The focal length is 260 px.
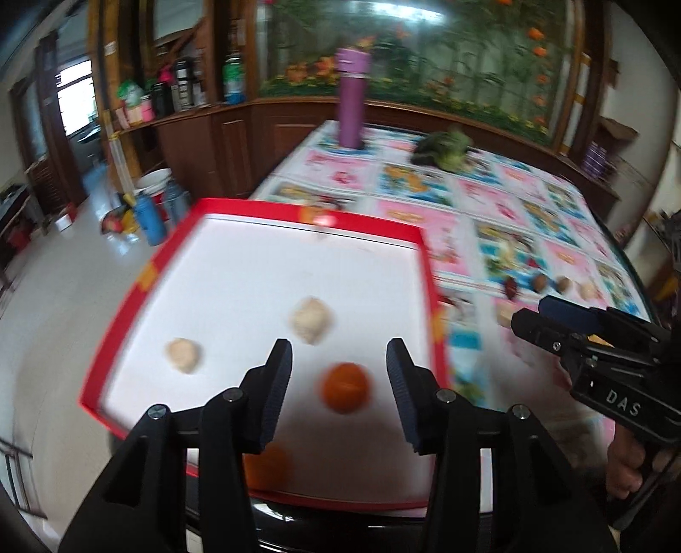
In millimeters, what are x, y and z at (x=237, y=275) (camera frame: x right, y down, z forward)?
(-95, -5, 235)

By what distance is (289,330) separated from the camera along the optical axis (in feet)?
0.662

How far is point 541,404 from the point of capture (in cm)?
16.2

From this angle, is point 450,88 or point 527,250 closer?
point 527,250

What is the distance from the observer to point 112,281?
46.43 inches

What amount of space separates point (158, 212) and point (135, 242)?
347 mm

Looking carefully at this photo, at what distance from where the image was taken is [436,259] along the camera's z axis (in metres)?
0.283

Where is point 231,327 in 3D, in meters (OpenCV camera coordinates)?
(-0.086, 0.038, 0.197)

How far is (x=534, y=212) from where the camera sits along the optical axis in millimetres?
394

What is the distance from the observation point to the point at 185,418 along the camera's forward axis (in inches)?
2.67

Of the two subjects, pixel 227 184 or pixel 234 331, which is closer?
pixel 234 331

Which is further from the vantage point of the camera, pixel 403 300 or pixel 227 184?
pixel 227 184

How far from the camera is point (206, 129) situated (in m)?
1.106

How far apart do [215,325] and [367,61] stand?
0.520 metres

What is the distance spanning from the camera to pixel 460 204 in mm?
374

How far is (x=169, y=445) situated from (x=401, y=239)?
10.86 inches

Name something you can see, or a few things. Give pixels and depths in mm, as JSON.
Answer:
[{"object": "round beige fruit", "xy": [183, 355], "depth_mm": 161}, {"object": "blocky pale fruit", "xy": [310, 324], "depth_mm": 180}, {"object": "orange fruit", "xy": [344, 386], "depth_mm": 147}, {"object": "red-rimmed tray", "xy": [127, 314], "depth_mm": 171}]

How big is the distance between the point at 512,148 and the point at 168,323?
1.578 metres
